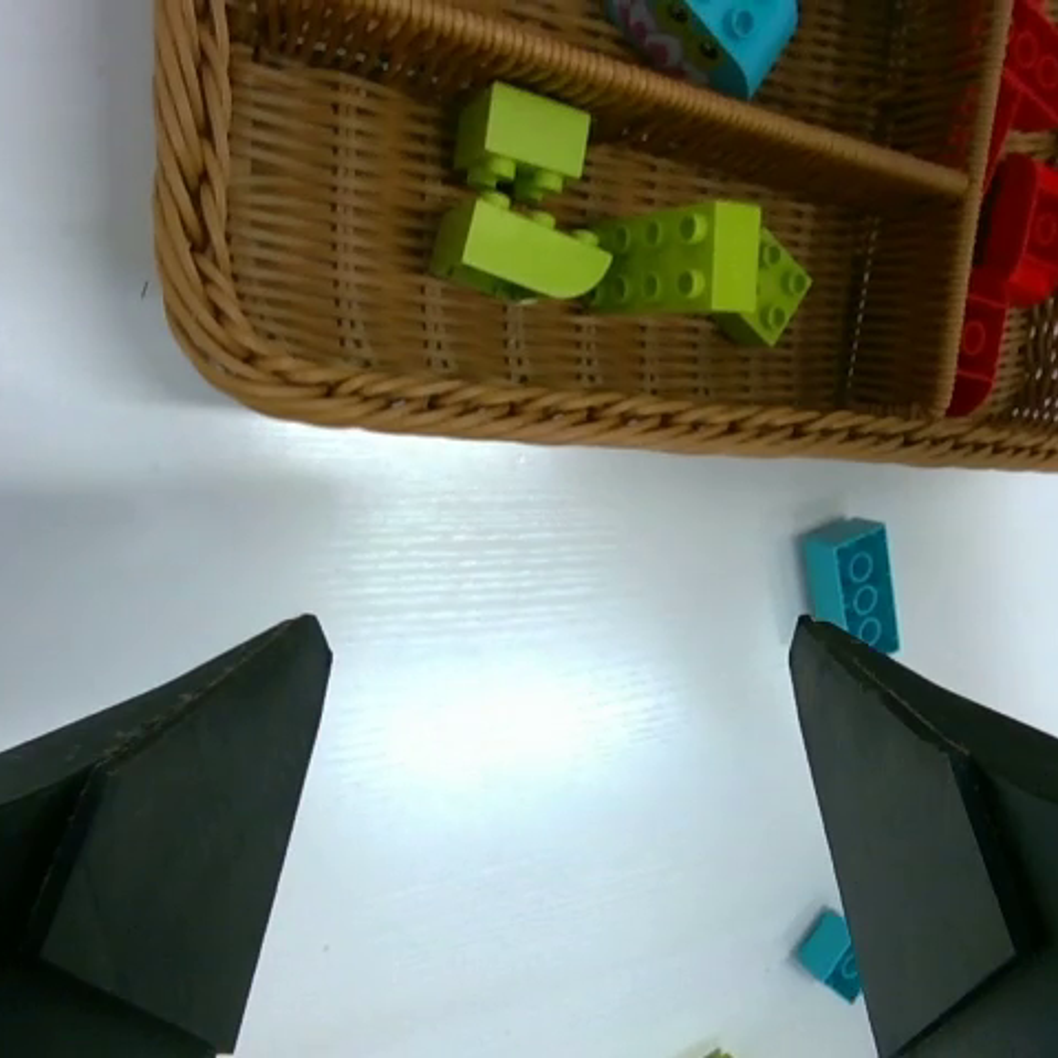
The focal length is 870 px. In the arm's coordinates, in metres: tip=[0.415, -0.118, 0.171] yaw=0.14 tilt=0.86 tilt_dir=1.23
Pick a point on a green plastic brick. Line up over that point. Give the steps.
Green plastic brick: pixel (686, 258)
Going straight down, the gripper lands at: (346, 529)
Offset right in the image ≈ 0.091 m
Offset up in the image ≈ 0.084 m
Image right, in the arm's axes = (cos(yaw), sin(yaw)) = (cos(0.14), sin(0.14)) = (0.990, 0.140)
Image up, in the arm's axes = (-sin(yaw), cos(yaw)) = (-0.140, 0.990)
Move = offset right · image right + offset up · image up = 0.091 · (0.990, 0.140) + 0.084 · (-0.140, 0.990) = (0.078, 0.096) m
Target = tip + move = (0.415, -0.118) + (0.078, 0.096) = (0.493, -0.022) m
Distance to move = √(0.078² + 0.096²) = 0.124 m
Lined up to begin with (within 0.02 m)? 0.124 ≥ 0.02, so no
